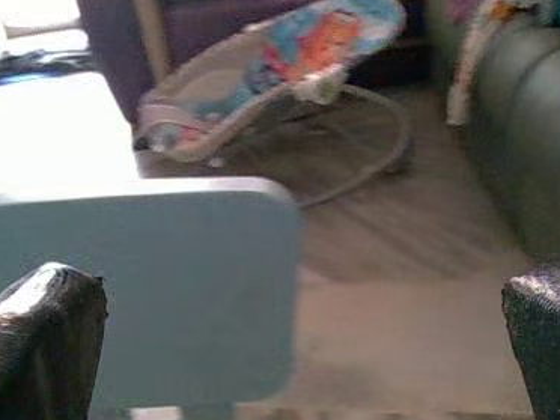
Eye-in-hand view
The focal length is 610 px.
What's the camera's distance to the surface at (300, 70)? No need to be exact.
157 cm.
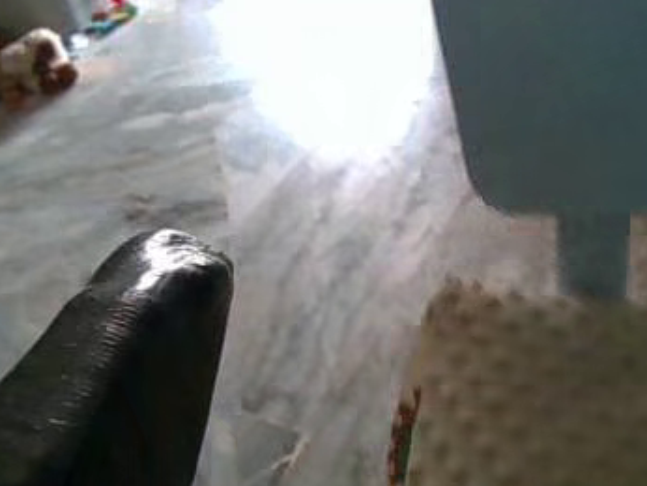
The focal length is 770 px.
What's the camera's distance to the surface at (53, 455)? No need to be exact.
6 cm.
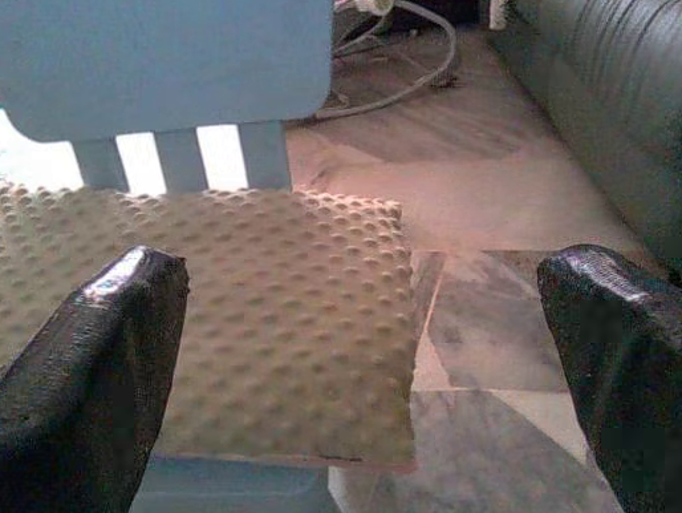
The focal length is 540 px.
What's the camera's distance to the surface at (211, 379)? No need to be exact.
38 cm.
